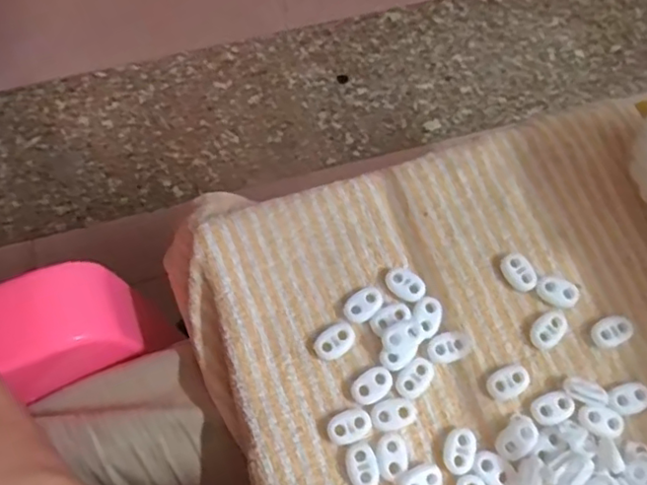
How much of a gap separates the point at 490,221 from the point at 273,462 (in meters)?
0.176

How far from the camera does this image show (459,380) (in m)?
0.329

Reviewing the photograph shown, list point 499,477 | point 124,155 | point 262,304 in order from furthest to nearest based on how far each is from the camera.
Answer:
point 124,155 > point 262,304 > point 499,477

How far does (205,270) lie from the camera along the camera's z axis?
0.345 m

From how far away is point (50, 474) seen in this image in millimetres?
257

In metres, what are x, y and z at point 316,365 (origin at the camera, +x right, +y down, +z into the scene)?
(-0.004, 0.064, 0.329)

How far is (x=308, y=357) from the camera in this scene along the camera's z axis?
0.329 meters

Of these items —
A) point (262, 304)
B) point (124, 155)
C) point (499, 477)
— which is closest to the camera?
point (499, 477)

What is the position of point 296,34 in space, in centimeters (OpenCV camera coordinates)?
(-4.3, -33.0, 100.0)

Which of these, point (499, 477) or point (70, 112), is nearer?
point (499, 477)

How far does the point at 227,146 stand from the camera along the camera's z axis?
3.034ft

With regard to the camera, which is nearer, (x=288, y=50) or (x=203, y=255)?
(x=203, y=255)

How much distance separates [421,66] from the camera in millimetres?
992

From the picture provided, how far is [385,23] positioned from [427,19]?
0.069 metres

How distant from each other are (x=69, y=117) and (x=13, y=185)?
0.129 metres

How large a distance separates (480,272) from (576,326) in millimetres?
58

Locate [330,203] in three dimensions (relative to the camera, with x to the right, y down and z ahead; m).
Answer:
(0.004, -0.022, 0.356)

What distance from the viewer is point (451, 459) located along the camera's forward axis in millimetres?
311

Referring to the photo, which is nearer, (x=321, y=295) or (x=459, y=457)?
(x=459, y=457)

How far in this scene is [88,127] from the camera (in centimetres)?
91.9

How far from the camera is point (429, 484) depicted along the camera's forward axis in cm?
30.3

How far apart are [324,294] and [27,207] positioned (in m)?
0.682

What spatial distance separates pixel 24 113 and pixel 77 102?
2.98 inches
